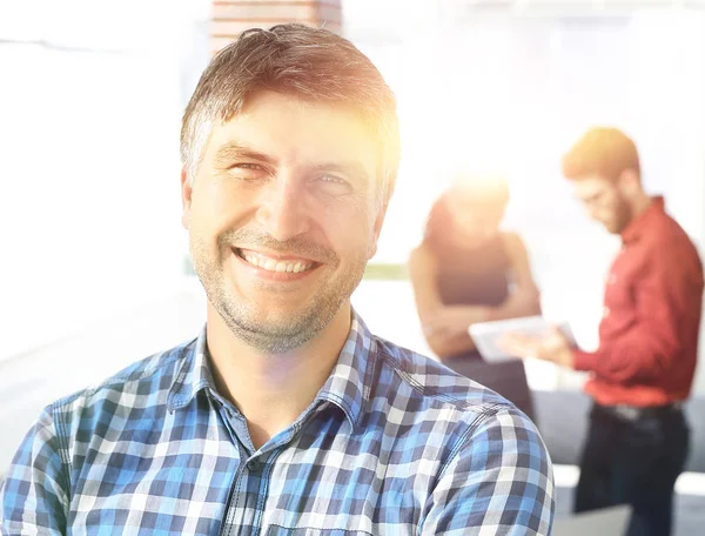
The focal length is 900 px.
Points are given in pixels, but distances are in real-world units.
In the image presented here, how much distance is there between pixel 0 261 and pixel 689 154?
192 cm

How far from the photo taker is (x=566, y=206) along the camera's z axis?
2584mm

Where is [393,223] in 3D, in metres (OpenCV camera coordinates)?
(0.11, -0.12, 2.52)

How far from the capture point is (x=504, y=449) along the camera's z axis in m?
1.07

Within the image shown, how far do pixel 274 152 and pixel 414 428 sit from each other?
0.40m

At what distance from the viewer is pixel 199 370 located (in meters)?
1.23

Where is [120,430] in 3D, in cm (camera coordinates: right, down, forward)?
(-32, 22, 122)

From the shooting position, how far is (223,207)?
118 cm

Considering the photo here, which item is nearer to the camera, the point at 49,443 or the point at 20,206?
the point at 49,443

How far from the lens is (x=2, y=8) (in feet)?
6.61

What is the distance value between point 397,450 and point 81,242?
127 cm

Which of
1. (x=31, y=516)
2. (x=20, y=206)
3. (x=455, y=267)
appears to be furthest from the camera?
(x=455, y=267)

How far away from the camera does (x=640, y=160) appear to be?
257 centimetres

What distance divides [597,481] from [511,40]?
1.33 meters

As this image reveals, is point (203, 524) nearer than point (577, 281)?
Yes

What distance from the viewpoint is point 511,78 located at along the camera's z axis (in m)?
2.62

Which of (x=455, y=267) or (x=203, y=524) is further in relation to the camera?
(x=455, y=267)

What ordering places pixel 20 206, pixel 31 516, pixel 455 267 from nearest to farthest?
pixel 31 516
pixel 20 206
pixel 455 267

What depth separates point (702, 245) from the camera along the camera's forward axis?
259cm

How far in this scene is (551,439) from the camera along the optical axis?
102 inches

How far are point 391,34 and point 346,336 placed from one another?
1.41 m

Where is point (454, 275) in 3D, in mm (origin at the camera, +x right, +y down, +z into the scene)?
(278, 21, 2453)

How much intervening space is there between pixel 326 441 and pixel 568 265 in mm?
1560
